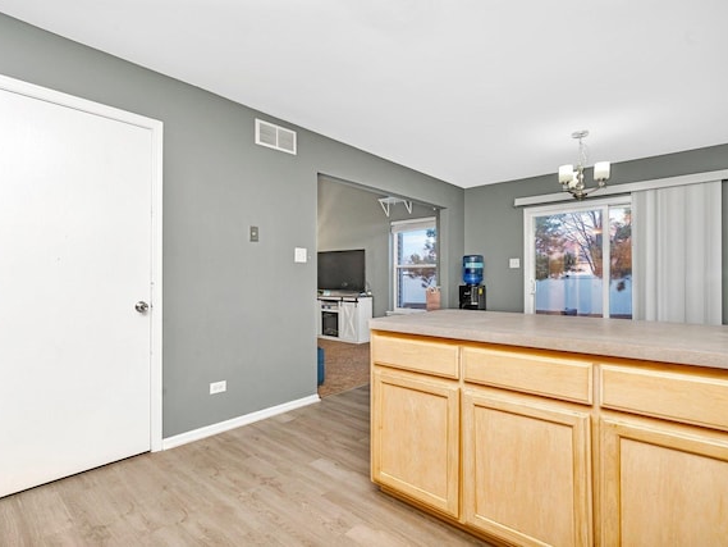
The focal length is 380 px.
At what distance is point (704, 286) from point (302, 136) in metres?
4.41

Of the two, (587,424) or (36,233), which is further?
(36,233)

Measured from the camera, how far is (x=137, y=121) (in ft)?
7.83

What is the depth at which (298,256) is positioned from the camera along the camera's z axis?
3.38 m

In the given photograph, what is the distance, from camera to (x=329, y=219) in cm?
764

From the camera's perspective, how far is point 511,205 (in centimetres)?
563

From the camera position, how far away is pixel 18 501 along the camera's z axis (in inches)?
72.7

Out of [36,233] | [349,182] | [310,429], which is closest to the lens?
[36,233]

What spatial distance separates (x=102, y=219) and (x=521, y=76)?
9.57 feet

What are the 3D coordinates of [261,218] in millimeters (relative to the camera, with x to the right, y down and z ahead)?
(-843, -451, 3085)

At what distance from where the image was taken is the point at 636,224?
456 cm

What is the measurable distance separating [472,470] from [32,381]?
7.42ft

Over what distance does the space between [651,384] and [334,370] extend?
373 centimetres

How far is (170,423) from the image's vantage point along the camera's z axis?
2.51 m

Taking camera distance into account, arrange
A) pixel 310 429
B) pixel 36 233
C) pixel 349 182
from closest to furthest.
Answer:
pixel 36 233 < pixel 310 429 < pixel 349 182

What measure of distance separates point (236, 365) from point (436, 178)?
3.90 metres

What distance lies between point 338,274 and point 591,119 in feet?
15.5

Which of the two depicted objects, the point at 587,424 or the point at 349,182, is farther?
the point at 349,182

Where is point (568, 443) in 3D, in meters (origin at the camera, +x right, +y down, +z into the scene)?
(0.73, 0.61, 1.38)

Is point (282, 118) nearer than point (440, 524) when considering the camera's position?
No

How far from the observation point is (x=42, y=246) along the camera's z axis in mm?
2003

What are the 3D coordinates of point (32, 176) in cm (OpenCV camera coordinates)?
(-177, -52, 197)

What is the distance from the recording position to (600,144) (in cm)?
410
